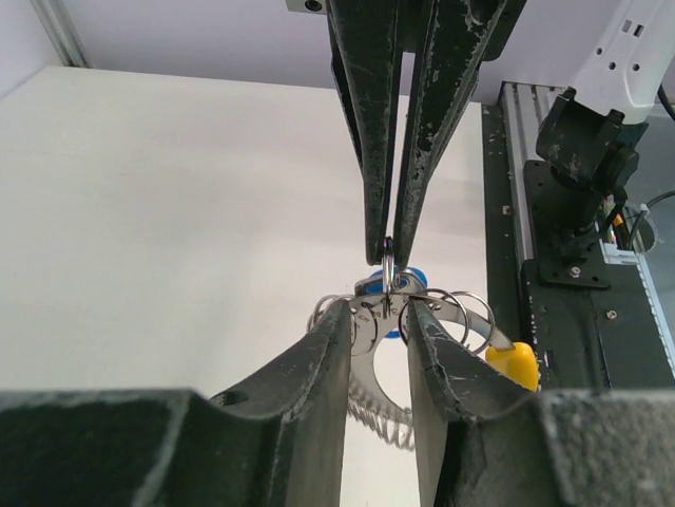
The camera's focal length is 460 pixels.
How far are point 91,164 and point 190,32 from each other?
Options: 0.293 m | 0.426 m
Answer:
0.293 m
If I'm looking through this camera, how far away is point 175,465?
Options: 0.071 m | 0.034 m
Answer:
0.034 m
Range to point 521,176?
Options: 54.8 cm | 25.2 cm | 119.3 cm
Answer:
54.8 cm
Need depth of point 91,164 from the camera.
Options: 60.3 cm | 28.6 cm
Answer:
60.3 cm
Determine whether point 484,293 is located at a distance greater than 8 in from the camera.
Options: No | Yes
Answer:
Yes
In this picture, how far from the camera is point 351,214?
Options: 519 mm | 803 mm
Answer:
519 mm
